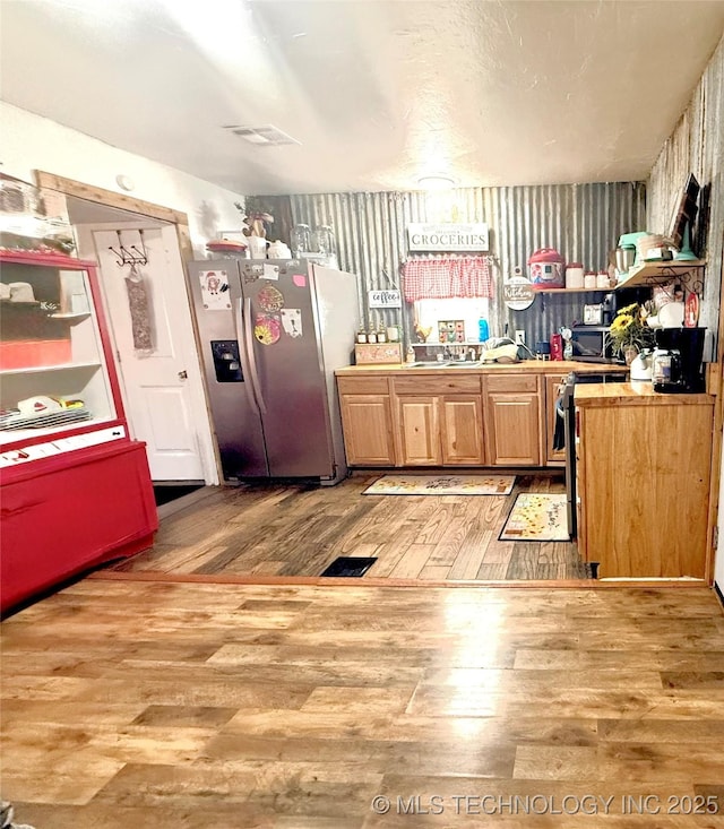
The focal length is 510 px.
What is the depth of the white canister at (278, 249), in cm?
425.4
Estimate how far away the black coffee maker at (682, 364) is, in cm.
225.6
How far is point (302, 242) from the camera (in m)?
4.809
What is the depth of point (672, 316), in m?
2.855
